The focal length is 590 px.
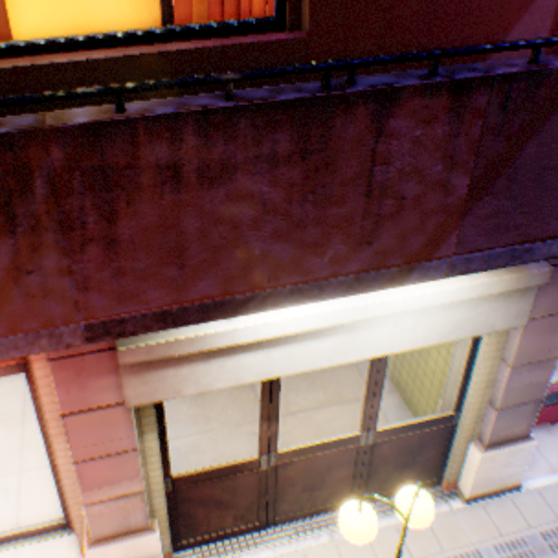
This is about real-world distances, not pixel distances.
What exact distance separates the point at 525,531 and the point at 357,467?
1943 millimetres

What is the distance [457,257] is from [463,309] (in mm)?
1837

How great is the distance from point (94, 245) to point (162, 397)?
7.73 feet

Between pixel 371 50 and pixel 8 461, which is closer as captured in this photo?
pixel 371 50

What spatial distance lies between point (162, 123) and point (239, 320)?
230 cm

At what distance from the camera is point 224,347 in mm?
4582

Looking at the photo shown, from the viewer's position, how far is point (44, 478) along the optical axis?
7059 mm

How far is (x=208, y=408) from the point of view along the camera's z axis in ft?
26.1

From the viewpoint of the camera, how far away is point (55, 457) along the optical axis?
577 centimetres

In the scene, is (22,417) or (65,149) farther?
(22,417)

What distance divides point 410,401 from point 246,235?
5740mm

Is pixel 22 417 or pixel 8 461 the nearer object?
pixel 8 461

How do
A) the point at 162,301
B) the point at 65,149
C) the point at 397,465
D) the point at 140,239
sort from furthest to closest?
the point at 397,465
the point at 162,301
the point at 140,239
the point at 65,149

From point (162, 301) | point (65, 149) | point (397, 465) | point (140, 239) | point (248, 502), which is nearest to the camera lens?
point (65, 149)

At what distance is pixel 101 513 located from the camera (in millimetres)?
5438

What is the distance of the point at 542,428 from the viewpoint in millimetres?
8052

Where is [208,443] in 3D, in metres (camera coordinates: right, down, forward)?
(-0.92, 1.95, 7.56)

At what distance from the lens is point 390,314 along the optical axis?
494 cm

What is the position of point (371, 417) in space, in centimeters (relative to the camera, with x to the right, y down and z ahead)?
(85, 128, 613)

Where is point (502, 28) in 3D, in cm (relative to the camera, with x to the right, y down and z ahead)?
(155, -178, 411)

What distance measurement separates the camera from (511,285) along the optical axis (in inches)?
199

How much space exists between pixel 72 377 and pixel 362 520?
2.33 metres

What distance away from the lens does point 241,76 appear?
7.75ft
